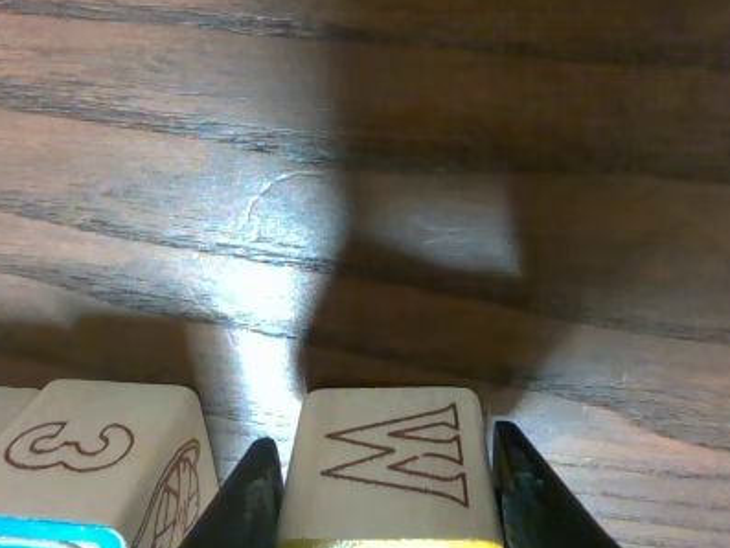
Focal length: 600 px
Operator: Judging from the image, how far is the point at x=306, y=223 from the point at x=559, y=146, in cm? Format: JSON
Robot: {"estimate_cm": 3.8}
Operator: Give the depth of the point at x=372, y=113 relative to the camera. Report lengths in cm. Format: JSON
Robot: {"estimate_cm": 8.1}
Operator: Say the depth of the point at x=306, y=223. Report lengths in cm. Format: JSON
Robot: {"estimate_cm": 9.0}
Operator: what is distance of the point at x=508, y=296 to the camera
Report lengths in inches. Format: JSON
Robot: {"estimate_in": 3.6}
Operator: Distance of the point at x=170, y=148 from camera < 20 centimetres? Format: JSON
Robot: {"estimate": true}
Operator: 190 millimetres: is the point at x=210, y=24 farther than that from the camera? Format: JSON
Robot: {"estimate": false}
